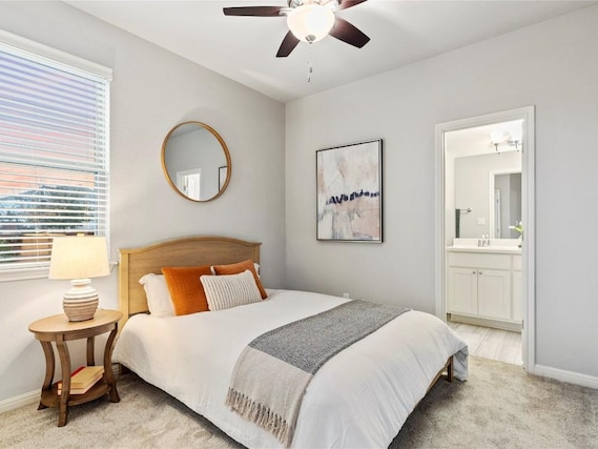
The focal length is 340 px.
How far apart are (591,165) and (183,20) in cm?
326

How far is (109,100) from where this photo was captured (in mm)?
2709

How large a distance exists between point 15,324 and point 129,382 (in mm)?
872

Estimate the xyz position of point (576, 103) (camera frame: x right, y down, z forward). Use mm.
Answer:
(2077, -905, 2565)

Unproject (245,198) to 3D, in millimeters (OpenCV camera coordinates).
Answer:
(-614, -300, 3890)

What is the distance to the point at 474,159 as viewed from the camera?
504 cm

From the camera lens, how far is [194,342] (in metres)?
2.10

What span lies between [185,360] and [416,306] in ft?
7.36

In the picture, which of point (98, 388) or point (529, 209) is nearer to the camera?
point (98, 388)

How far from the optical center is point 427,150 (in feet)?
10.8

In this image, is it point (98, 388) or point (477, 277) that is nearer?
point (98, 388)

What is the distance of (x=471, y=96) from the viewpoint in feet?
9.98

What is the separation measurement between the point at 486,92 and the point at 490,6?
26.6 inches

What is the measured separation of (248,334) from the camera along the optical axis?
2.04m

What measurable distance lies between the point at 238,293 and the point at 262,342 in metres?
0.98

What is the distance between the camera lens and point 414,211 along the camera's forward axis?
11.1 ft

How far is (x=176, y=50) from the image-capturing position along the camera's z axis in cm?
312

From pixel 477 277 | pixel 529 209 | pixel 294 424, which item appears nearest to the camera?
pixel 294 424

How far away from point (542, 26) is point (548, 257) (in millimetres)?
1807

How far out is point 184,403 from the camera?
6.87 ft

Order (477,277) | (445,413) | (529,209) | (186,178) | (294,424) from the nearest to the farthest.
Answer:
(294,424) < (445,413) < (529,209) < (186,178) < (477,277)

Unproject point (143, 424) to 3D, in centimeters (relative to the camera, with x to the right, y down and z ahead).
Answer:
(-93, 119, 203)

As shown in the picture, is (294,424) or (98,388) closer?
(294,424)
